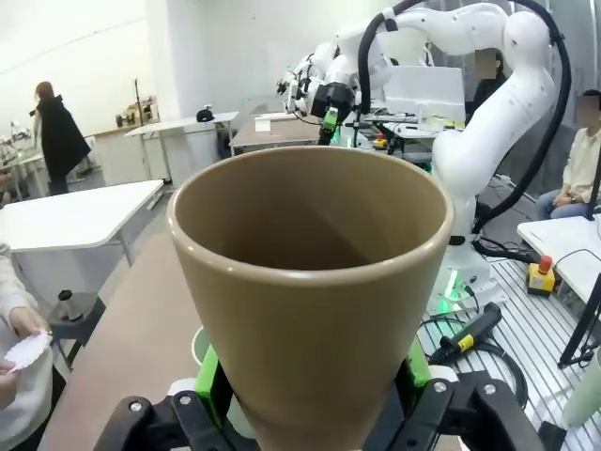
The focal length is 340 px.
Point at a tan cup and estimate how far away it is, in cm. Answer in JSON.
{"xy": [310, 246], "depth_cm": 13.5}
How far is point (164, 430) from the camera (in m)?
0.09
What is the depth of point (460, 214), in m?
0.71
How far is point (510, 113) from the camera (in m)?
0.57
